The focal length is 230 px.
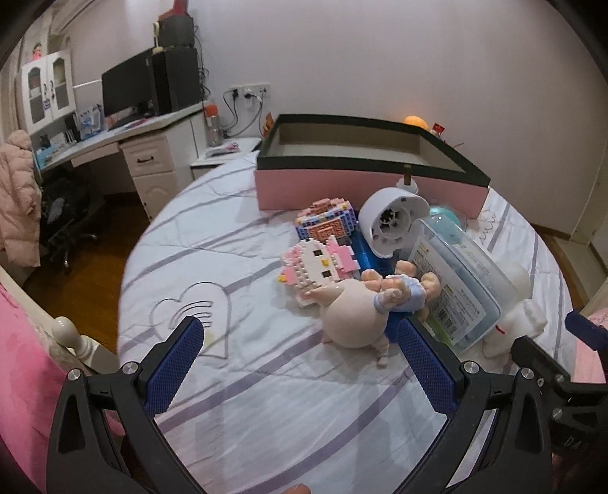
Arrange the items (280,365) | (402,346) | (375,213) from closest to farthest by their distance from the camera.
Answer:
(402,346)
(280,365)
(375,213)

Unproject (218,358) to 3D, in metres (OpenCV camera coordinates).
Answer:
(-0.049, 0.066, 0.127)

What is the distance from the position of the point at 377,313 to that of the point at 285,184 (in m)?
0.159

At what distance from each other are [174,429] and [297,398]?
0.251ft

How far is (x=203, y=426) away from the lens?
0.312 feet

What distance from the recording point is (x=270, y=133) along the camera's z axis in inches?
11.34

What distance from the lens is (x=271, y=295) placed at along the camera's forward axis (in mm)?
164

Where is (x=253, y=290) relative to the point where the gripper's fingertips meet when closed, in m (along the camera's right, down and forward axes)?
(-0.032, -0.006, 0.037)

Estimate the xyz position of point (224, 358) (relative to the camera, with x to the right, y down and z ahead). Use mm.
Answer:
(-45, 66, 127)

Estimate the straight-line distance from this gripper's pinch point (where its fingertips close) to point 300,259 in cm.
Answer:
3.8

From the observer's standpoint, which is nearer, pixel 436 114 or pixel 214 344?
pixel 214 344

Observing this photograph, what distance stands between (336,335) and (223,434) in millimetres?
86

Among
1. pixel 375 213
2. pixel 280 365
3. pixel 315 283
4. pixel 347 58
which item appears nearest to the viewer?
pixel 280 365

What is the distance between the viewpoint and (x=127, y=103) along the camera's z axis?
3.170 ft

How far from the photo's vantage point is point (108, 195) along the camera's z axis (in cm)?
171.7

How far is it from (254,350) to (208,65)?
1525 millimetres

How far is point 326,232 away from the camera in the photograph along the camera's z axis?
0.587 feet

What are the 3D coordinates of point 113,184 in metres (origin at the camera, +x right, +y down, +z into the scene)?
(-1.751, -0.619, 1.638)

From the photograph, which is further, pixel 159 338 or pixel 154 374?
pixel 159 338

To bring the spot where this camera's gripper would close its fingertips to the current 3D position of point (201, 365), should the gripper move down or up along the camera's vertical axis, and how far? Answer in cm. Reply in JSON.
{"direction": "down", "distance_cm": 3.6}

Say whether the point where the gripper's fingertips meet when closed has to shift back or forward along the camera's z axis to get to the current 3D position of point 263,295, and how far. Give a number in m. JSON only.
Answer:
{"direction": "forward", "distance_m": 0.033}

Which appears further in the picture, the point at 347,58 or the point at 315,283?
the point at 347,58

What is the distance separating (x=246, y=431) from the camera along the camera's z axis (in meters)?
0.095

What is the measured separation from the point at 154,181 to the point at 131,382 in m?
1.190

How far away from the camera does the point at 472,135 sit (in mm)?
1077

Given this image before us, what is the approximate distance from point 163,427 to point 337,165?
25.1 cm

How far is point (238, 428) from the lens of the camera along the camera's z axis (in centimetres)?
9.6
